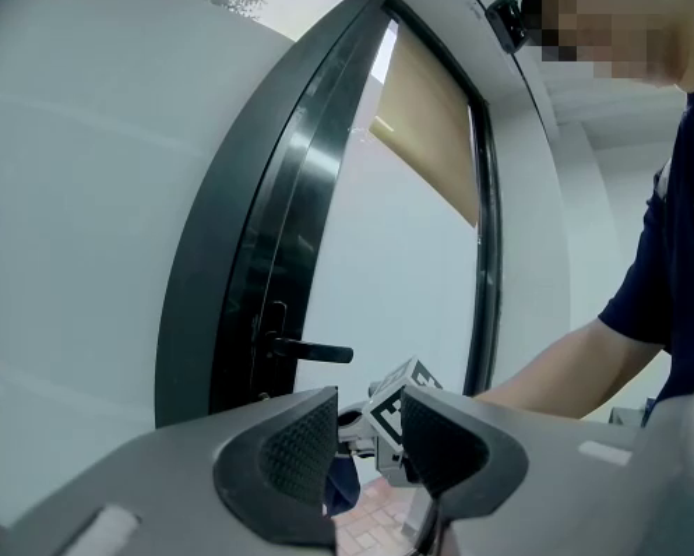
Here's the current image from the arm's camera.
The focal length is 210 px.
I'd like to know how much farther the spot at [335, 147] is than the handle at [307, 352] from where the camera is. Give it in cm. Something like 9 centimeters.
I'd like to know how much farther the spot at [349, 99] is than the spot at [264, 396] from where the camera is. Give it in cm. Something like 12 centimeters.
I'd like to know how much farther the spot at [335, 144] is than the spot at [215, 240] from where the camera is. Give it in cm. Something like 15 centimeters.
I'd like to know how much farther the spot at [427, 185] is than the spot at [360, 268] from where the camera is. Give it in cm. Something like 15 centimeters.
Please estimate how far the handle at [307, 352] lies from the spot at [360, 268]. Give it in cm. Close to 20 centimeters.
